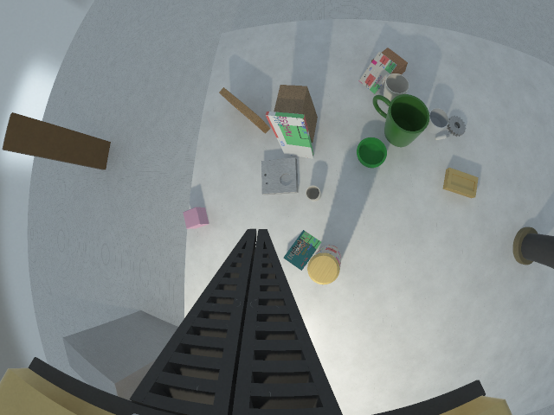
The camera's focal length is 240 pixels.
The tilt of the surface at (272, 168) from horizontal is 0°.
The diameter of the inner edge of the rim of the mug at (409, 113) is 7.2 centimeters.
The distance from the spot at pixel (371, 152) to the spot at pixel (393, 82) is 16.9 centimeters.
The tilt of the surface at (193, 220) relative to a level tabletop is 1°.
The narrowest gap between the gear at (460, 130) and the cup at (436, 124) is 1.3 centimeters.
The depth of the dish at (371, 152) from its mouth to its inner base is 2.1 centimeters.
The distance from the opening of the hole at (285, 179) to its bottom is 0.6 centimeters.
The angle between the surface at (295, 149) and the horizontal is 79°.
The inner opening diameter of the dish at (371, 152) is 5.4 centimeters.
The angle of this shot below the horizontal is 73°.
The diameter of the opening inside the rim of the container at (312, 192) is 2.6 centimeters.
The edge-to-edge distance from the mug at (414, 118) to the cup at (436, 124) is 2.7 centimeters.
